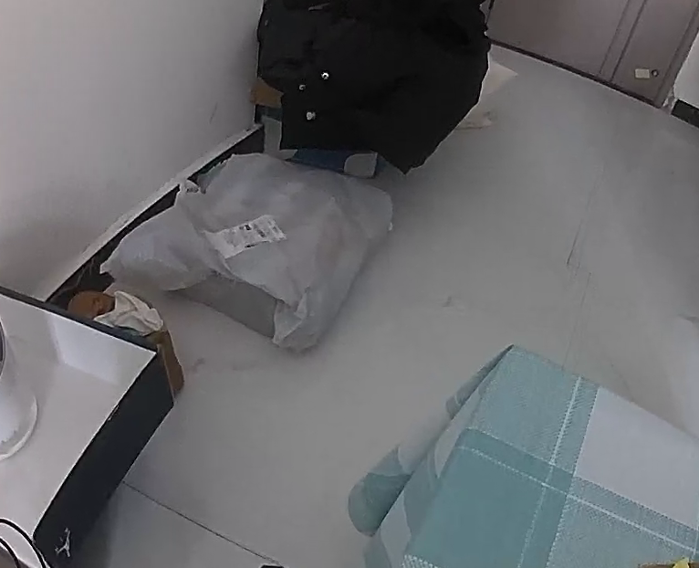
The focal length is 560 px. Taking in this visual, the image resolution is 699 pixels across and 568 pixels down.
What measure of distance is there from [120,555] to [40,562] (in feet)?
0.475

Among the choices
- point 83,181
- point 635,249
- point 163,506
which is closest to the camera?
point 163,506

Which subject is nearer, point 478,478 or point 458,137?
point 478,478

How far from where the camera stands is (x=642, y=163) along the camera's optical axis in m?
1.540

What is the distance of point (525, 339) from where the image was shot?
913mm

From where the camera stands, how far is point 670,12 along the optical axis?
180.2 cm

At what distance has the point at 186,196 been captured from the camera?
0.939 metres

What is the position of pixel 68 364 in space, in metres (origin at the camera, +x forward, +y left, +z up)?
(0.665, 0.369, -0.079)

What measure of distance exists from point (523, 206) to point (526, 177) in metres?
0.146

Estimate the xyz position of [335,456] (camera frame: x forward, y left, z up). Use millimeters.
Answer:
(717, 22, -223)

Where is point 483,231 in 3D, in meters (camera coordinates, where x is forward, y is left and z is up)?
(1.128, -0.266, 0.111)

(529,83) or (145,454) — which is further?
(529,83)

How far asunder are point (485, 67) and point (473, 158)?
0.308 meters

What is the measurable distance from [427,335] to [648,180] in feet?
3.310

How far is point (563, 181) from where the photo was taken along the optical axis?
1.350 m

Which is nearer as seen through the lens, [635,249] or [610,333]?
[610,333]

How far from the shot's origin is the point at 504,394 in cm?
27.8

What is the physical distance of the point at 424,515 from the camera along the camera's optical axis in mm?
228

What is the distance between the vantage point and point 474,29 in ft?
3.350

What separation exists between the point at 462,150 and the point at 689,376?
0.785m

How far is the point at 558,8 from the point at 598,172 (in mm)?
1045

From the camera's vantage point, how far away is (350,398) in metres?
0.790

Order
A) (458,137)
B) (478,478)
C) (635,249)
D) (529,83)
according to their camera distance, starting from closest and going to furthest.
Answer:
(478,478), (635,249), (458,137), (529,83)
